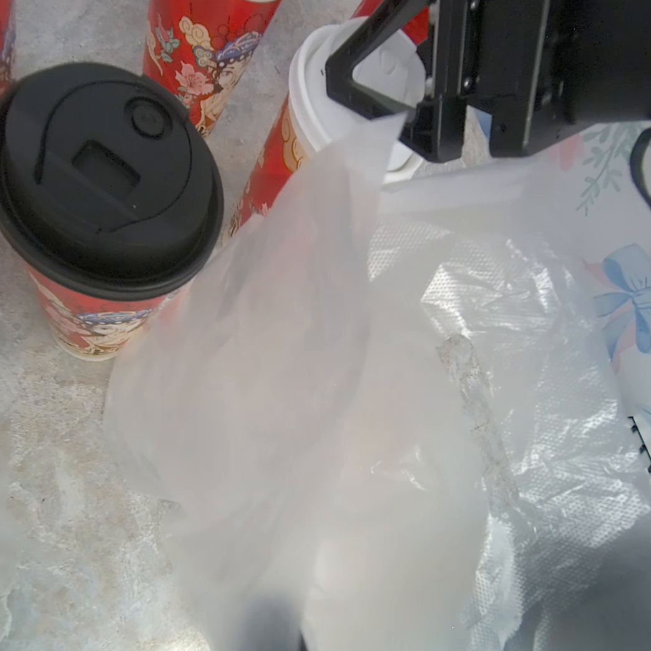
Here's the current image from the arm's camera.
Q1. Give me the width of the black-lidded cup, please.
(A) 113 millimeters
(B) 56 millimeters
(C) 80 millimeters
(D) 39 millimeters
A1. (C) 80 millimeters

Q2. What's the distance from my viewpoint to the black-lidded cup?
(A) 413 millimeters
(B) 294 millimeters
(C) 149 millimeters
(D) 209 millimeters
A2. (C) 149 millimeters

